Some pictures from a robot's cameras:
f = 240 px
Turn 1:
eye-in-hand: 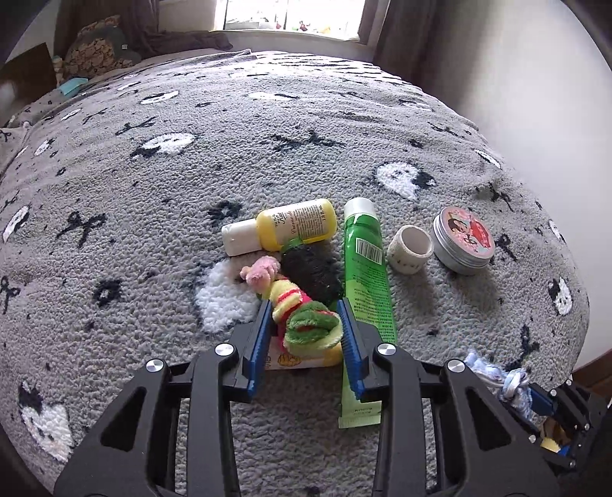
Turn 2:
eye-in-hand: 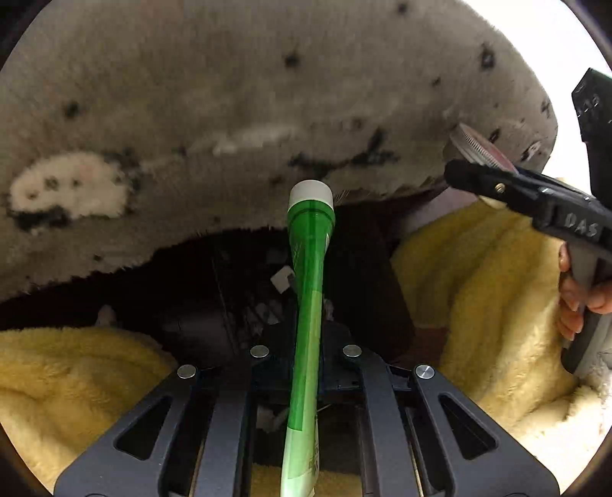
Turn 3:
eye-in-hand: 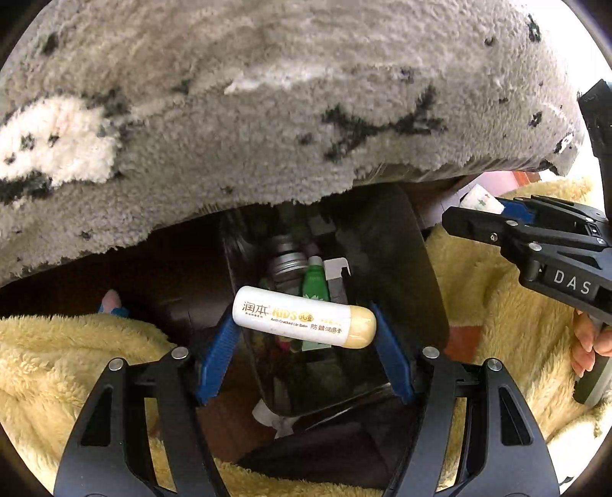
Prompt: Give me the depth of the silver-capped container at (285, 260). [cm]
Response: 37.4

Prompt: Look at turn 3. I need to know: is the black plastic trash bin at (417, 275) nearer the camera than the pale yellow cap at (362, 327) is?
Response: no

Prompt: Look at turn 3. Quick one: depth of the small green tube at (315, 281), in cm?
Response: 37.4

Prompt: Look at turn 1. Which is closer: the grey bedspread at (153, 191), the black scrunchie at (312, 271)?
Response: black scrunchie

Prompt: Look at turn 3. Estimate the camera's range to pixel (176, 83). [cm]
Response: 6.1

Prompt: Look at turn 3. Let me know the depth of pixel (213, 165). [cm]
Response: 11.2

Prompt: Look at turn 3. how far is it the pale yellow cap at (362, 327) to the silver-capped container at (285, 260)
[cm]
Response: 28.3

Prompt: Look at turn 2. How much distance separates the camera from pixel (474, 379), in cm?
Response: 18.3

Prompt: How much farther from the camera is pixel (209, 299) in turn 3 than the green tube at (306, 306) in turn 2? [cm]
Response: 30.0

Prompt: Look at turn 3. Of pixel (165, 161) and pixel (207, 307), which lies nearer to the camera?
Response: pixel (165, 161)

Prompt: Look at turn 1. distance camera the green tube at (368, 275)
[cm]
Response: 15.4

